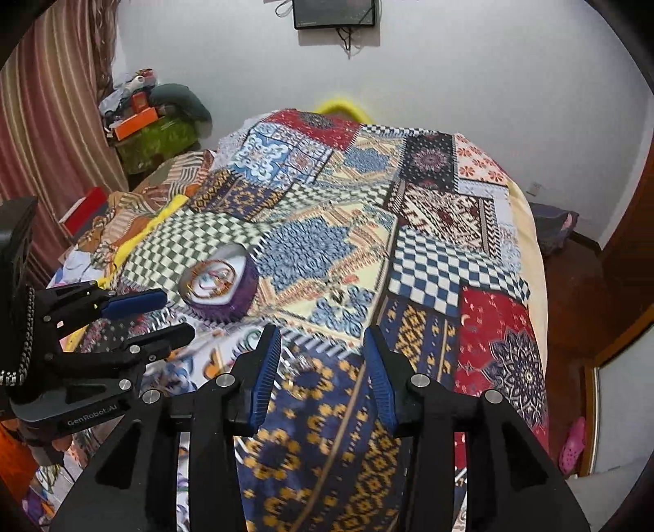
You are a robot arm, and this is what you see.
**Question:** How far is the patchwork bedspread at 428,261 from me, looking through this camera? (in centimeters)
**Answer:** 28.6 centimeters

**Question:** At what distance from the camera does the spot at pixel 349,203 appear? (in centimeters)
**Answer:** 38.2 centimeters

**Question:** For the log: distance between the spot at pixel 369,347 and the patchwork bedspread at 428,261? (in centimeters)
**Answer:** 21.5 centimeters

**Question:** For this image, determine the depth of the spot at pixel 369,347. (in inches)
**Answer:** 4.2 inches

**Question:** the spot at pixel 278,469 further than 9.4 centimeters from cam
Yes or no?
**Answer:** yes

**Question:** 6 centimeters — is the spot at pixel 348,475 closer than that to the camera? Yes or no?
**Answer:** no

